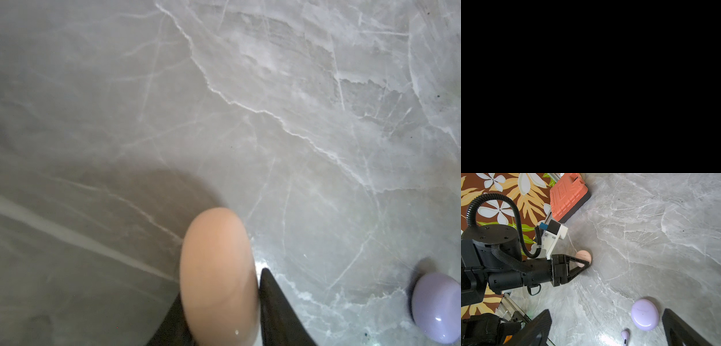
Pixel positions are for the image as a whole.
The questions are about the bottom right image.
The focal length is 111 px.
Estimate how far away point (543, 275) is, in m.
0.252
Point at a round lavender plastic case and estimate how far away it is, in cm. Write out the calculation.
Pixel: (645, 314)
Endpoints: (631, 314), (658, 314)
Apparent span = 658 - 631 = 27 px
Physical span ≈ 4.8 cm
Distance from the camera = focal length * physical span / apparent span = 111 * 4.8 / 27 = 19.7 cm
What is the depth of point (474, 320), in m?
0.299
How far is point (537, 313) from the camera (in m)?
0.392
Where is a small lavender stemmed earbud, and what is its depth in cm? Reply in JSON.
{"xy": [625, 339], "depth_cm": 20.9}
